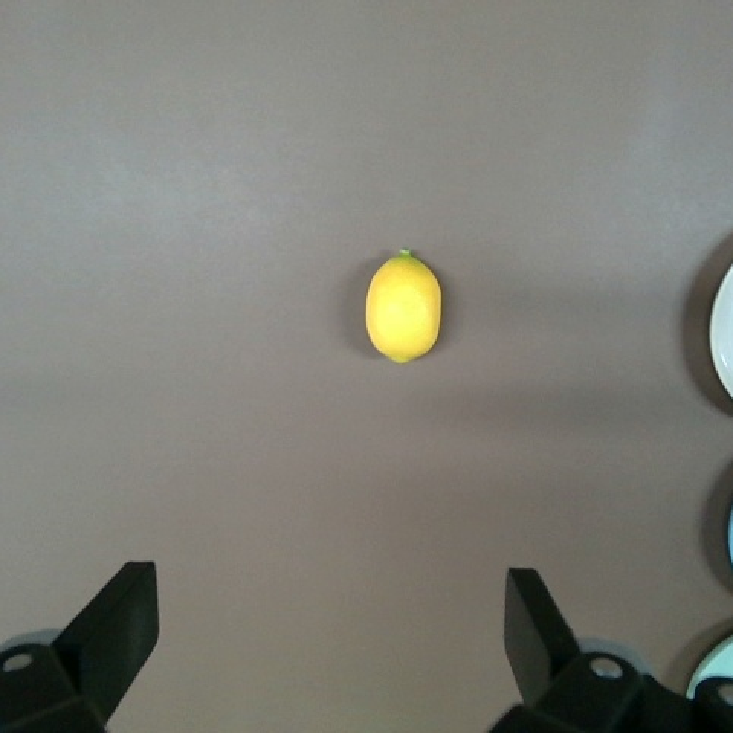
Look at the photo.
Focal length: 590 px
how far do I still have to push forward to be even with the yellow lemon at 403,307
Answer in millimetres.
316 mm

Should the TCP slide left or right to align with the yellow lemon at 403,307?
right

